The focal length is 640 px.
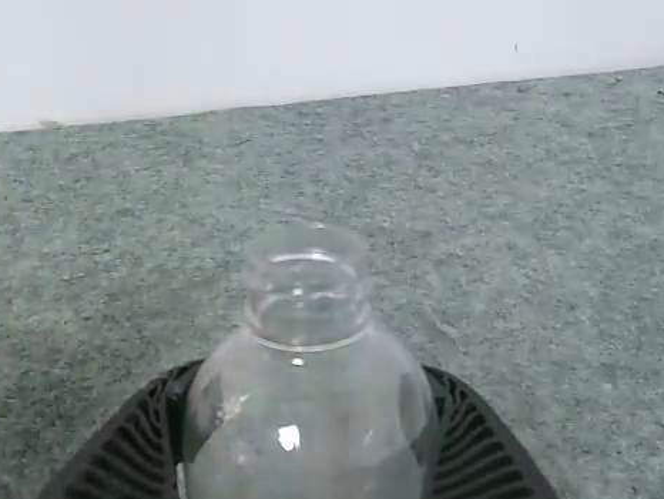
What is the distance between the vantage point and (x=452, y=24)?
427mm

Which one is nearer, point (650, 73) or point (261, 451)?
point (261, 451)

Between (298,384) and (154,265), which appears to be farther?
(154,265)

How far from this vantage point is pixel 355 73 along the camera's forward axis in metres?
0.437

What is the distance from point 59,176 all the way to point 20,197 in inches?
0.96

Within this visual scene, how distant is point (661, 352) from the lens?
29.9 cm

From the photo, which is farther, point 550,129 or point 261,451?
point 550,129

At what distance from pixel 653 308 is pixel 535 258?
0.200 feet

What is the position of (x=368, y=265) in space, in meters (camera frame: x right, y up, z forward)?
(0.019, -0.008, 0.332)

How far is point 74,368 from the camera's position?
28.6cm

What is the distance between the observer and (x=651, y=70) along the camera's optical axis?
47.7 centimetres

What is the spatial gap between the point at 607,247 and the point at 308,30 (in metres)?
0.223

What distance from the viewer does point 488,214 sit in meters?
0.364

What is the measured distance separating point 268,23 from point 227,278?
0.568 ft

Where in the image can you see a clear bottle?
[305, 375]

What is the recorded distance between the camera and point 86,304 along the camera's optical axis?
31.1 centimetres

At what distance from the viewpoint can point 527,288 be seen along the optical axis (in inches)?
12.81

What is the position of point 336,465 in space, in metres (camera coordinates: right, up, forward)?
(0.001, -0.036, 0.106)
